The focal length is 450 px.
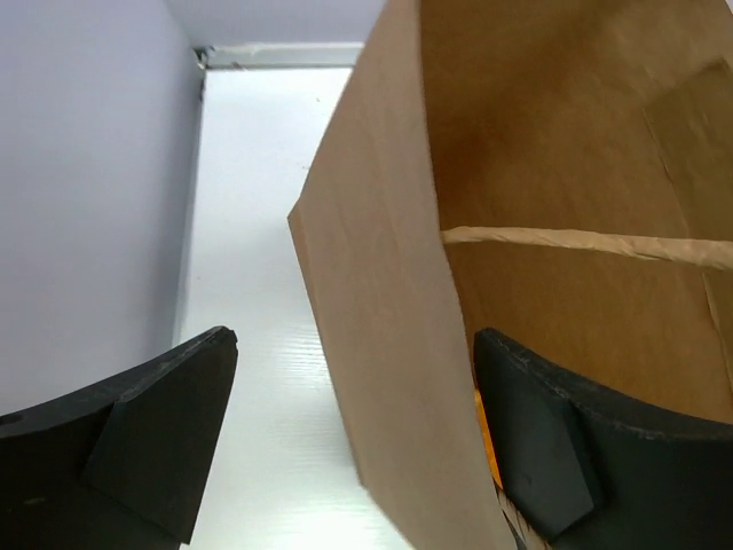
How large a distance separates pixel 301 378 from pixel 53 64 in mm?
335

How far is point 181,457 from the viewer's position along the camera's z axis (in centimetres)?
10.7

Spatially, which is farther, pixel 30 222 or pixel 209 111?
pixel 209 111

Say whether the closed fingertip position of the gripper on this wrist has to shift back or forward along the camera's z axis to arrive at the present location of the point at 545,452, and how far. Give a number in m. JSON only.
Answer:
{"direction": "back", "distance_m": 0.060}

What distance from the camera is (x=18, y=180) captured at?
11.80 inches

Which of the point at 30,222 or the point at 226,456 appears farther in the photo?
the point at 226,456

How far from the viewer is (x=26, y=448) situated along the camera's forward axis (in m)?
0.060

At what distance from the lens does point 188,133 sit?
1.723 feet

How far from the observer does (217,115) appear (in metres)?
0.528

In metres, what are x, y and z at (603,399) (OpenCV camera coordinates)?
(0.043, 0.022, 0.083)

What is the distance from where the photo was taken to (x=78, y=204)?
36.0 centimetres

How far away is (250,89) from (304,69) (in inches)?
2.74

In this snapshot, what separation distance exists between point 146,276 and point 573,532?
46.9 centimetres

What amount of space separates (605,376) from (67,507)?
28.0 centimetres

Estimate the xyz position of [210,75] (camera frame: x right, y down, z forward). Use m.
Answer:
(-0.194, -0.251, 0.541)

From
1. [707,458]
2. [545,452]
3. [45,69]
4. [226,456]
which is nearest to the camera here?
[707,458]

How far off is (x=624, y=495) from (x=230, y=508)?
0.450 metres

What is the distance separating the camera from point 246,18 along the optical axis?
0.529m

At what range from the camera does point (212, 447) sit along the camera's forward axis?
0.128 meters

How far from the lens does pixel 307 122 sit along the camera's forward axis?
20.58 inches

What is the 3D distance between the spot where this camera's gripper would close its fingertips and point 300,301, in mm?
332

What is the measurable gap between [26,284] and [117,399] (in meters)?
0.291

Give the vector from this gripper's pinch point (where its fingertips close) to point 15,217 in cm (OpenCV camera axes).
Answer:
(-23.2, -5.9, 14.8)

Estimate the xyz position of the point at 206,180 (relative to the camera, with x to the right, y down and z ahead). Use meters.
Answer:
(-0.186, -0.115, 0.509)

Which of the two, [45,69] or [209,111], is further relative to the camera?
[209,111]

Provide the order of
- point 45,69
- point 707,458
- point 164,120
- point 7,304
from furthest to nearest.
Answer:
point 164,120 → point 45,69 → point 7,304 → point 707,458

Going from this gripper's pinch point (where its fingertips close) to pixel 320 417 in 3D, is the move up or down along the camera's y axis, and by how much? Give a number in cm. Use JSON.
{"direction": "down", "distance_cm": 12.0}
